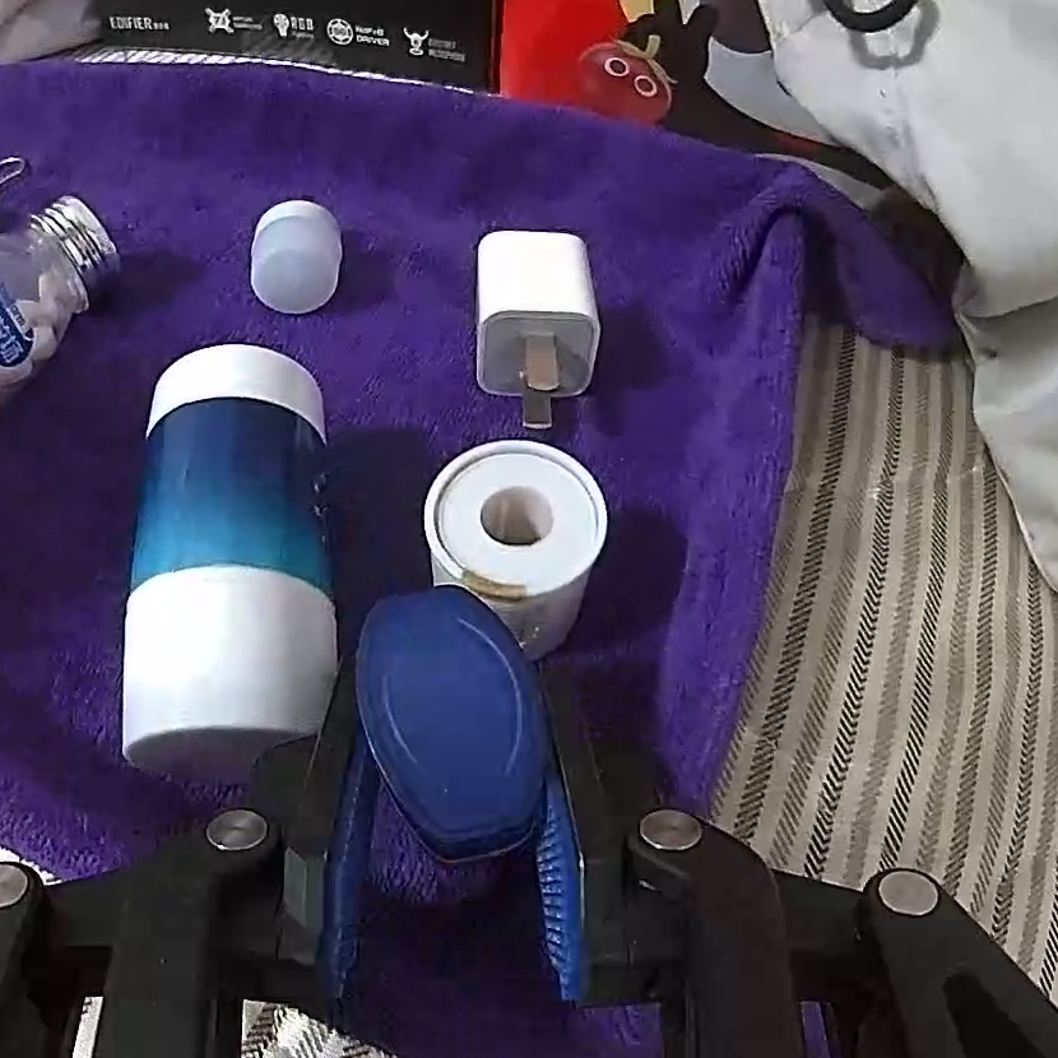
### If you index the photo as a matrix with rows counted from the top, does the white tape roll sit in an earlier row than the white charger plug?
no

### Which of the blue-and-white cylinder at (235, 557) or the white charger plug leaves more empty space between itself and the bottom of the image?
the white charger plug

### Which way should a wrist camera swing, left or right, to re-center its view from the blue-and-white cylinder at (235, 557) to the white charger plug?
right

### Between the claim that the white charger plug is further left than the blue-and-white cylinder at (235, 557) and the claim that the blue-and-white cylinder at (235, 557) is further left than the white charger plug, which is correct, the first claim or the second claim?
the second claim

